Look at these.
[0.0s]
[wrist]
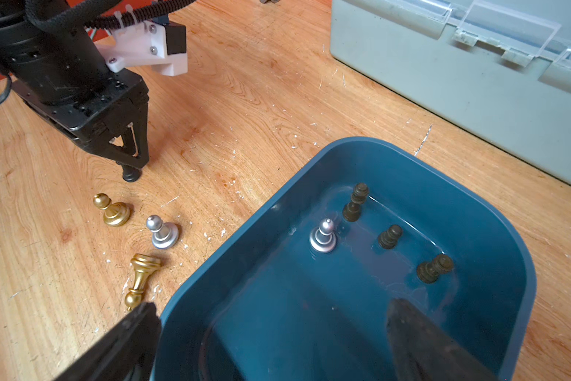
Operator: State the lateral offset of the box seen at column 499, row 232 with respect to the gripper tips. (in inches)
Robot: Right by 6.6 inches.
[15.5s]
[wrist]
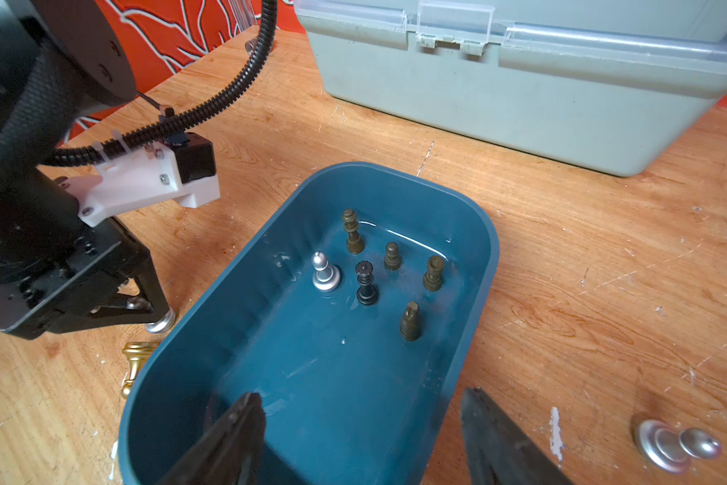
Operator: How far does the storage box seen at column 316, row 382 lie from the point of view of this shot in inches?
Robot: Approx. 8.5 inches.
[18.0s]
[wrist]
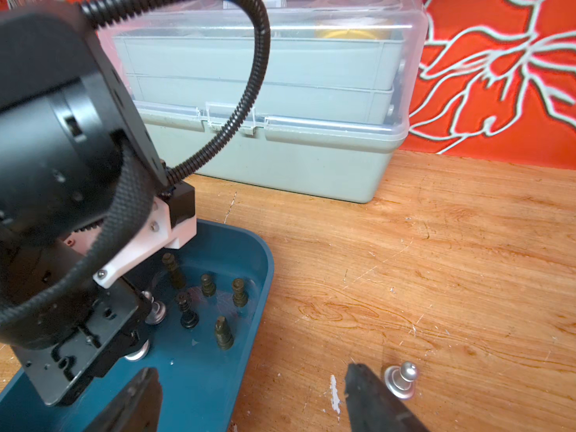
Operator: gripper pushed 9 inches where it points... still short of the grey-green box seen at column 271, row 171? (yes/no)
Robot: Yes.
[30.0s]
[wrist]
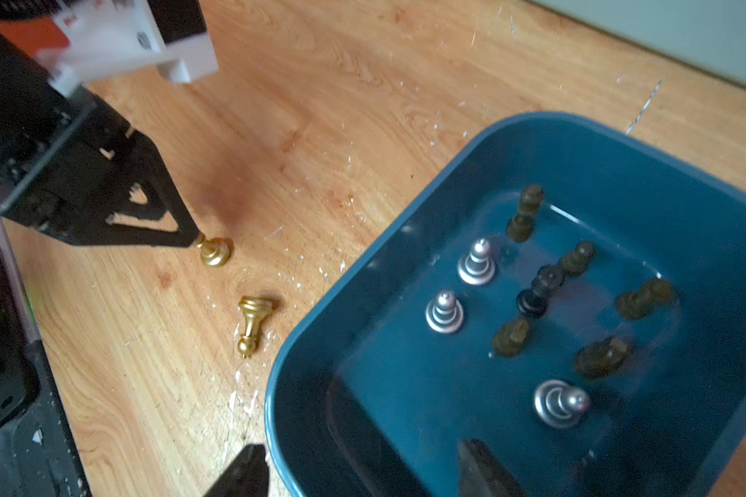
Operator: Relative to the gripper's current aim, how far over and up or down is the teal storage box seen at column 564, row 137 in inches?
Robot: Right by 4.8 inches, up by 2.6 inches.
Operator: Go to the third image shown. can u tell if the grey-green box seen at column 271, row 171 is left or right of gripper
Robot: Right.
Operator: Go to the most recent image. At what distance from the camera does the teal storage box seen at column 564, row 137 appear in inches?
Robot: Approx. 8.0 inches.
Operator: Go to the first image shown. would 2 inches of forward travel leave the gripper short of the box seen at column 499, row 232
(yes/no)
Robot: Yes.
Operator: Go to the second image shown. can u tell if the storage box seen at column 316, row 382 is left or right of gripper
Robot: Left.
